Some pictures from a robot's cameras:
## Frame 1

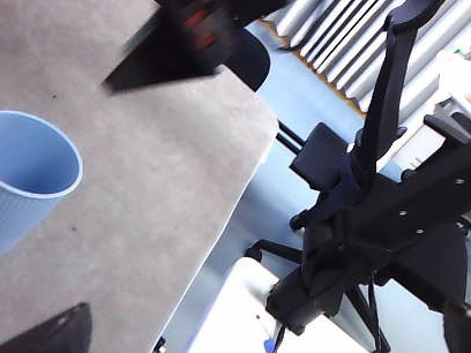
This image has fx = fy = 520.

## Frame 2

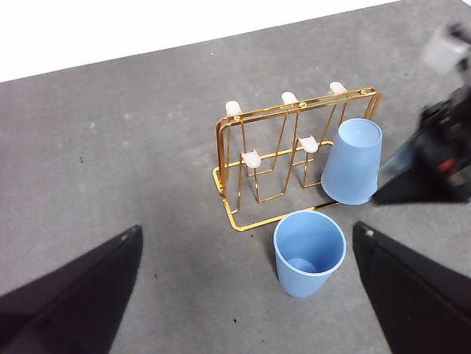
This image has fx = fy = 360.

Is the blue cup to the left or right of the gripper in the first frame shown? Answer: Left.
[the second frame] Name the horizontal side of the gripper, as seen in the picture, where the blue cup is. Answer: Right.
